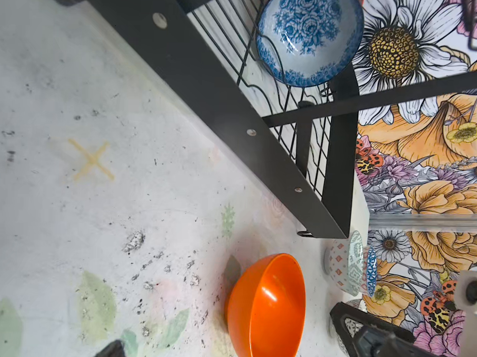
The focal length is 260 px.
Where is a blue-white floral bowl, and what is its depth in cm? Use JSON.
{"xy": [309, 36], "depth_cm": 33.1}
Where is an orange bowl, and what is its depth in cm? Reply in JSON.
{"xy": [266, 319], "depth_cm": 28.8}
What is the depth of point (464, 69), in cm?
47.5
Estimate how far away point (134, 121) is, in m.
0.19
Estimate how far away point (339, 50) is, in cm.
31.8
